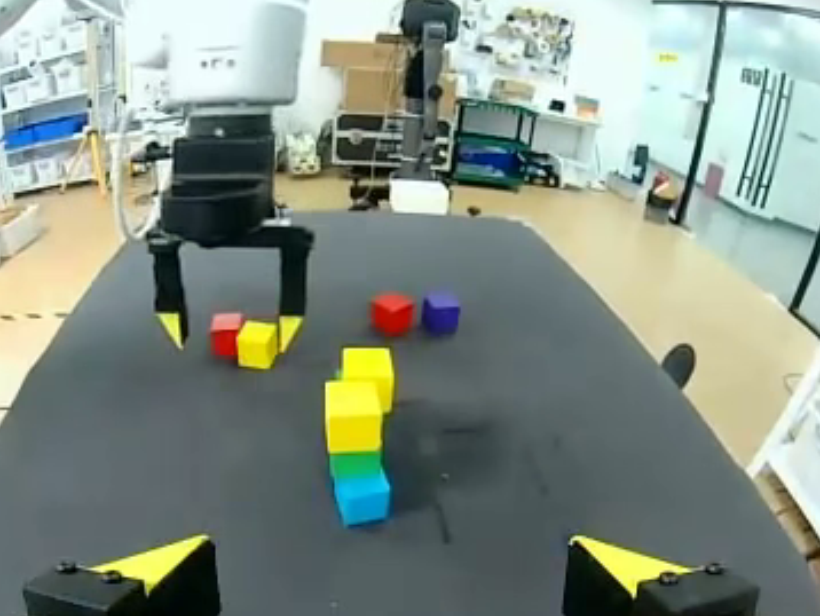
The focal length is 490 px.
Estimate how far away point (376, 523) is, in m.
0.311
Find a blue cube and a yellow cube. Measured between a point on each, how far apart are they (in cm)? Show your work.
Blue cube: pixel (360, 495), depth ~ 29.2 cm
Yellow cube: pixel (351, 401), depth ~ 27.1 cm
Difference in the image plane ~ 6.0 cm
Depth difference = 29.2 - 27.1 = 2.1 cm
Distance = sqrt(difference in the image plane**2 + depth difference**2) = sqrt(6.0**2 + 2.1**2) = 6.4 cm
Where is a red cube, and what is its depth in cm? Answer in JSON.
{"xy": [390, 310], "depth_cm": 48.0}
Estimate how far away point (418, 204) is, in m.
2.664
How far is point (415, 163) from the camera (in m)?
2.623
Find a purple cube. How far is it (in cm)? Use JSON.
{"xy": [443, 310], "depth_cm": 49.4}
